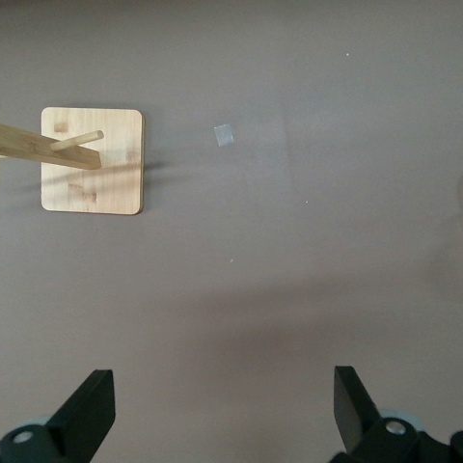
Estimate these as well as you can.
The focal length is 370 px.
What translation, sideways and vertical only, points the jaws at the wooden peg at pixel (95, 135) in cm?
16.3 cm left, 15.2 cm up
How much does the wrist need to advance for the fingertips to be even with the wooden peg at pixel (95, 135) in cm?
26.7 cm
